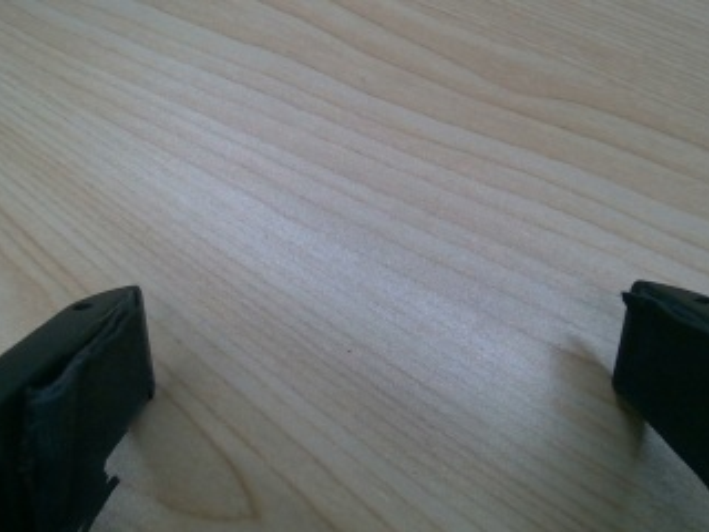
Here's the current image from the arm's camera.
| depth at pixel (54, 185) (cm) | 11.9 |
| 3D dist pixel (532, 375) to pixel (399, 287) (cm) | 3.4 |
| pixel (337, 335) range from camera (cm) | 10.5 |
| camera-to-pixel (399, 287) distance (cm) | 11.0 |
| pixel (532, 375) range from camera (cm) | 10.2 |
